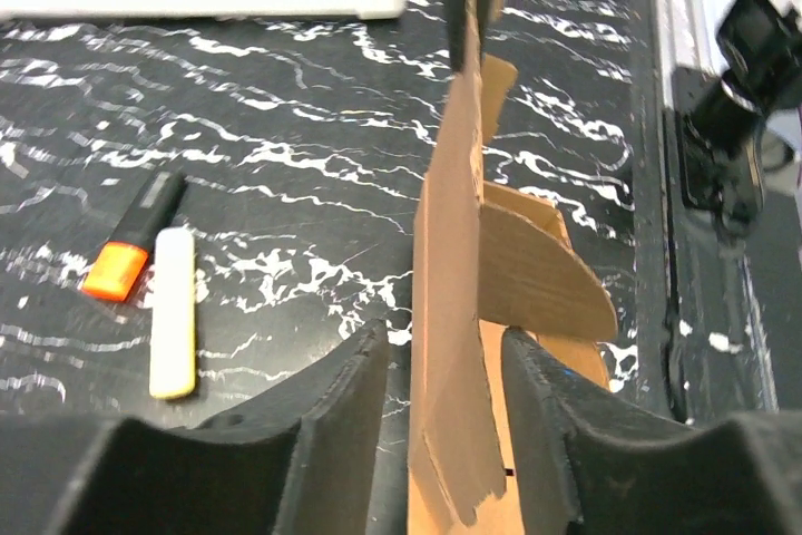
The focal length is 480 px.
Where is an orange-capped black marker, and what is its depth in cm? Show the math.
Position in the image: (129, 247)
Opposite edges: (99, 298), (172, 173)
Size in pixels = sqrt((172 - 99)^2 + (298 - 173)^2) = 145 px
Real size: about 10.4 cm
Depth = focal length * real size / size in pixels = 480 * 10.4 / 145 = 34.4 cm
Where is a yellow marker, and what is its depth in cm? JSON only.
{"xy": [172, 323], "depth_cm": 29.6}
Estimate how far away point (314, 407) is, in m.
0.081
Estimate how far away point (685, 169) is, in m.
0.454
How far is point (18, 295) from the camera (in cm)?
30.5
